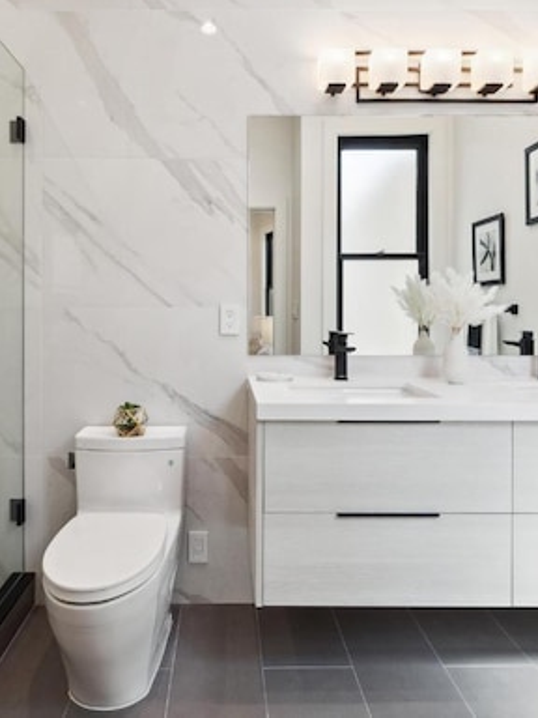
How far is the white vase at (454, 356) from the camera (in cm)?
207.2
